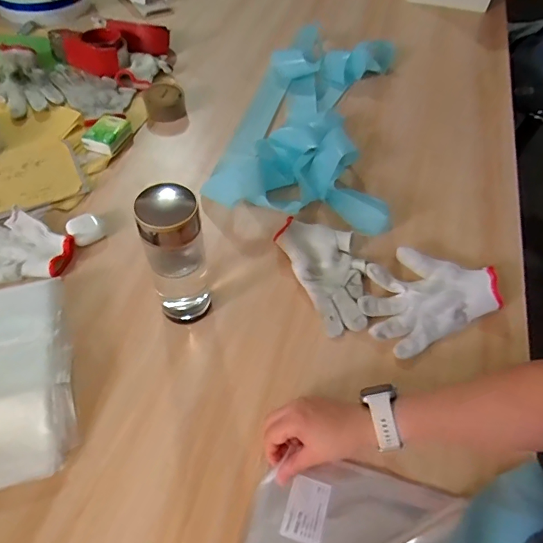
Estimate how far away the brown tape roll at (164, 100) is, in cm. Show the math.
Opposite edges: (144, 101), (184, 101)
Physical span ~ 7.7 cm
Apparent span = 184 - 144 = 40 px
Focal length ~ 440 px
Depth = focal length * physical span / apparent span = 440 * 7.7 / 40 = 84.7 cm
